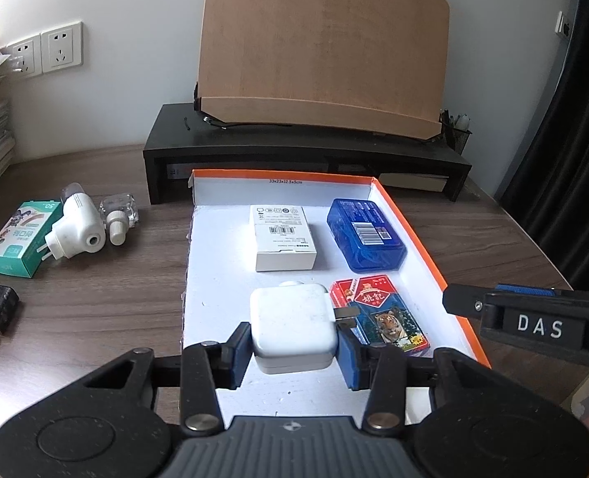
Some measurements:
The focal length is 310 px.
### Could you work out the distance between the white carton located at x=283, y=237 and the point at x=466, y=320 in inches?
7.4 inches

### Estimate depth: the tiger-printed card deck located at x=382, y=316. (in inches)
10.0 inches

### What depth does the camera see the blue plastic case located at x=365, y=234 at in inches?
12.4 inches

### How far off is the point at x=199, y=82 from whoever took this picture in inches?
13.9 inches

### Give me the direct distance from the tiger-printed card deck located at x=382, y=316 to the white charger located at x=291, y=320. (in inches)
5.6 inches

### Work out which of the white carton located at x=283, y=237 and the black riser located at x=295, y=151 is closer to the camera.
the white carton

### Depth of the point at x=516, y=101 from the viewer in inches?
24.7 inches

